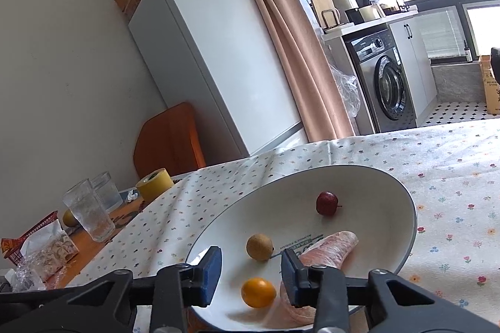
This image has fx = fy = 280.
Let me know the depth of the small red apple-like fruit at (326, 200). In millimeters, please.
258 mm.

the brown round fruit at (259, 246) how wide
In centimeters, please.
2.5 cm.

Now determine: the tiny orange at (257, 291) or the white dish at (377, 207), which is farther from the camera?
The white dish.

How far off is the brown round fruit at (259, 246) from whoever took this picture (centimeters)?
25.0 cm.

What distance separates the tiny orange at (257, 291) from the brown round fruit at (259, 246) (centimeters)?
6.3 cm.

